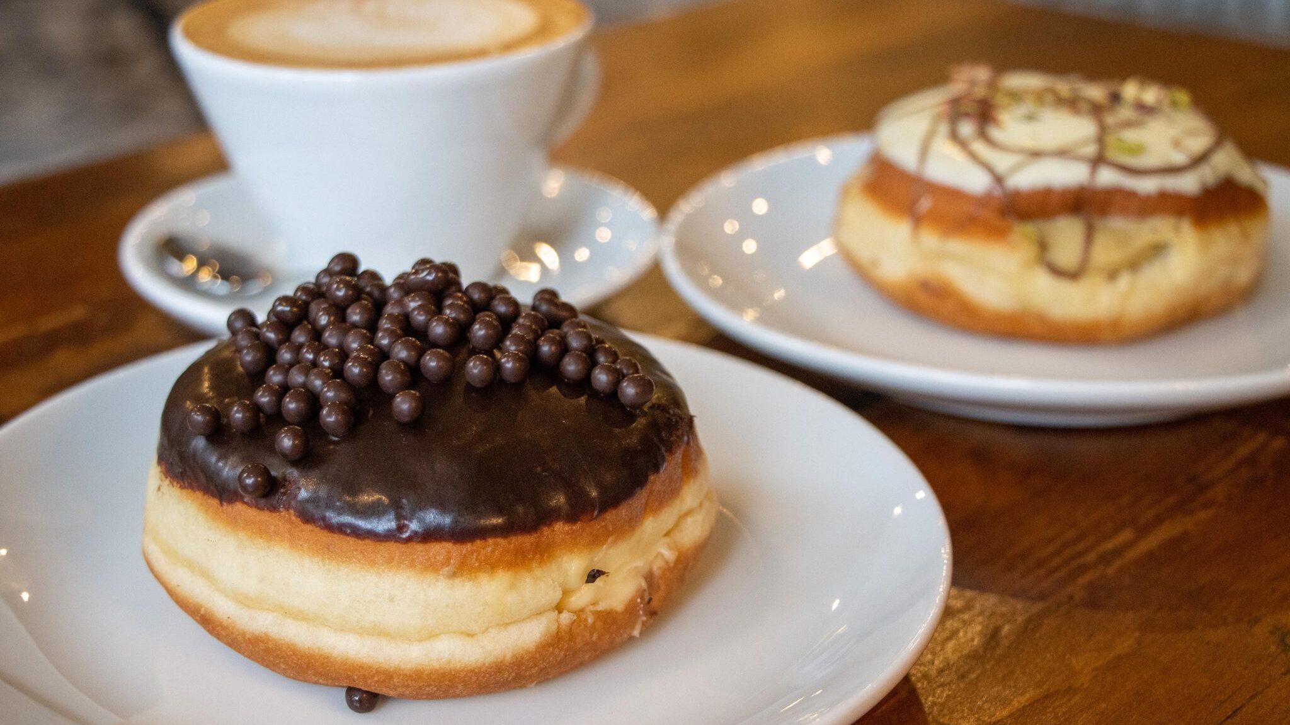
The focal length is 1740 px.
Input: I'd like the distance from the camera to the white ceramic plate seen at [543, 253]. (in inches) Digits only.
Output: 19.1
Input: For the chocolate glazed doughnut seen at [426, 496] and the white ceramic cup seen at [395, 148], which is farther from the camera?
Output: white ceramic cup
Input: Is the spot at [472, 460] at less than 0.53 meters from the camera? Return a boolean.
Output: true
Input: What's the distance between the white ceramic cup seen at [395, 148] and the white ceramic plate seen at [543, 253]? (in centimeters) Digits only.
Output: 6.5
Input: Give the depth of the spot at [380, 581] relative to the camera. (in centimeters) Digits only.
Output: 30.6
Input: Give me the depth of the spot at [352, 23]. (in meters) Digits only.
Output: 0.456
